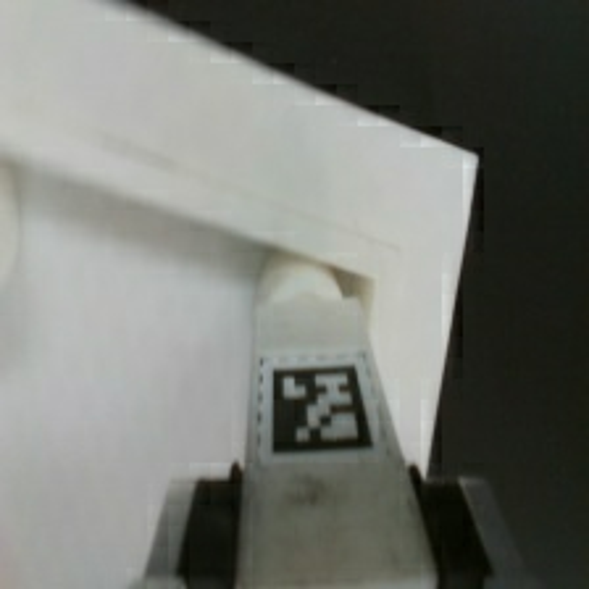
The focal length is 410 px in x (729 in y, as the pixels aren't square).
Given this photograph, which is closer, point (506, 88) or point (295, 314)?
point (295, 314)

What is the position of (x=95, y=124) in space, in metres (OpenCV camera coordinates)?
(-0.056, -0.026, 0.116)

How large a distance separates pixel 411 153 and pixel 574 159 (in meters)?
0.08

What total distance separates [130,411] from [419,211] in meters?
0.11

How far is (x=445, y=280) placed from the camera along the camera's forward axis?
0.13 metres

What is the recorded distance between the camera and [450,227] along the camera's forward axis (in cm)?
12.9

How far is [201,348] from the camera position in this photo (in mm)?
155

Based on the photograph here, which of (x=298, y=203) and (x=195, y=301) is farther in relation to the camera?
(x=195, y=301)

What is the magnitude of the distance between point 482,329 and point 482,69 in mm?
56

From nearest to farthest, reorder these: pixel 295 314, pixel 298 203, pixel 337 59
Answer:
pixel 295 314, pixel 298 203, pixel 337 59

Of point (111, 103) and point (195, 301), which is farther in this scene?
point (195, 301)

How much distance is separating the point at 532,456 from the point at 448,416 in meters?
0.04

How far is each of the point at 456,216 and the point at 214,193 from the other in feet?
0.24

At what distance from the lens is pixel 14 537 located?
16.1 centimetres

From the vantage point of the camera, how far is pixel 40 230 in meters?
0.14

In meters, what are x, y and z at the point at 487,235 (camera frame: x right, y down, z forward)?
(0.073, -0.012, 0.160)

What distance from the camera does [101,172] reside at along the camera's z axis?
0.12 metres

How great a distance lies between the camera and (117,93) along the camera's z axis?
11.5 centimetres

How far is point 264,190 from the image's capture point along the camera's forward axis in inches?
4.81

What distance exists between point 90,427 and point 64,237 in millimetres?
41

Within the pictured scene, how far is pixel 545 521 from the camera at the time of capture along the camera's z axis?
0.599 ft

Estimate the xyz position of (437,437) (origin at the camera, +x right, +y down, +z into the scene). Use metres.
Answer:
(0.057, 0.034, 0.172)

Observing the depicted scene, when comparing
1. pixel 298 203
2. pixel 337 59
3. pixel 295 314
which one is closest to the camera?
pixel 295 314
